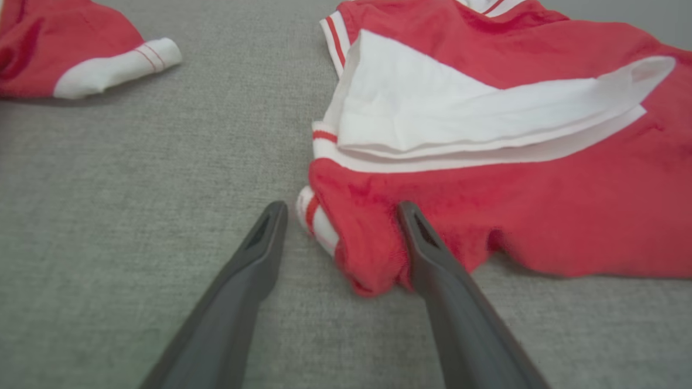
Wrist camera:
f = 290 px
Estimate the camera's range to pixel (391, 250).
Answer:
About 9.1 centimetres.
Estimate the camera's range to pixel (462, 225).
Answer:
About 9.9 centimetres.
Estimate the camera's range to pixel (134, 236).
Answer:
About 9.8 centimetres.
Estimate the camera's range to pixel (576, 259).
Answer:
About 10.0 centimetres.
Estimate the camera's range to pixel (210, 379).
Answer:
About 5.5 centimetres.
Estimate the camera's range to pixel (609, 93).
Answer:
About 11.7 centimetres.
